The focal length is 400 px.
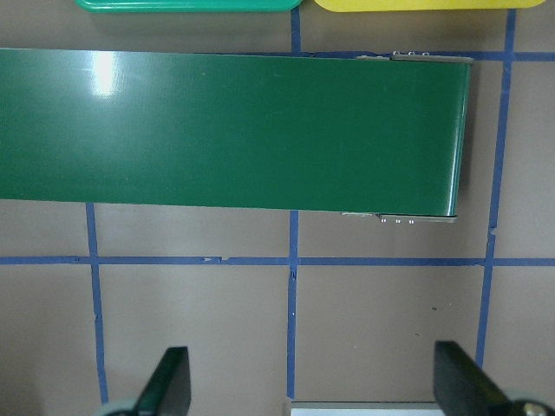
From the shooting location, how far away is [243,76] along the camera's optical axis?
391 millimetres

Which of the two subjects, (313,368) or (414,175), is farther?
(313,368)

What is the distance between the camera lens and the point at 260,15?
0.445 m

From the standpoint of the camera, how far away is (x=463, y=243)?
48.6 centimetres

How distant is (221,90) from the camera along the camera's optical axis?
0.394 metres

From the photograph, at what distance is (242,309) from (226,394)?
120mm

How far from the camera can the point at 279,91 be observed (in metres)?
0.392

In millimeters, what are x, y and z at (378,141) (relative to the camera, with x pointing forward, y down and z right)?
(398, -66, 98)

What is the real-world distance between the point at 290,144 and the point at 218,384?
0.329 meters

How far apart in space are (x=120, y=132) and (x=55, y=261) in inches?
8.19

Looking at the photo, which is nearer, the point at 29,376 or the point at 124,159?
the point at 124,159

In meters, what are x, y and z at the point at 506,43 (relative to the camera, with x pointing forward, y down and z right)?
(0.446, -0.183, 0.252)

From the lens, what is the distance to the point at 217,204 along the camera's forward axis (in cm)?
40.8

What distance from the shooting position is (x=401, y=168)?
1.318 feet

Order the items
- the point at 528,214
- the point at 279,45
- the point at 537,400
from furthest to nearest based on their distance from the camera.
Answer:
the point at 537,400
the point at 528,214
the point at 279,45

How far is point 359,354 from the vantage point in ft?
1.681

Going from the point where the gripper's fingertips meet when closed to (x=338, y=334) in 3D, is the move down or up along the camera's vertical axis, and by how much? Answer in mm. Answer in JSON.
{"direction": "down", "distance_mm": 101}

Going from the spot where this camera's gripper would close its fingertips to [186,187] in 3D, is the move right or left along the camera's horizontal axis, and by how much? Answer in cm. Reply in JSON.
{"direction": "left", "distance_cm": 10.5}

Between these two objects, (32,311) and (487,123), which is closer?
(487,123)

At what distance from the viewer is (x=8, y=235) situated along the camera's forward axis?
0.493 meters

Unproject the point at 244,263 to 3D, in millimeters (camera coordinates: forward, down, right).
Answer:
(494, 67, -43)

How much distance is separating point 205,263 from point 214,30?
0.884ft

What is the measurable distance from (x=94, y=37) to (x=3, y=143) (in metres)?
0.152

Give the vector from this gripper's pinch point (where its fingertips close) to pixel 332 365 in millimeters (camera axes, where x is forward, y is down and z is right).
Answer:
(356, 144, 56)

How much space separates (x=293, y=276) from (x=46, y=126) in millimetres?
315

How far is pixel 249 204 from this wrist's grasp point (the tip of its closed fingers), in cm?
25.8

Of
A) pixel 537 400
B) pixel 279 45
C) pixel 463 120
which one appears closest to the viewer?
pixel 463 120
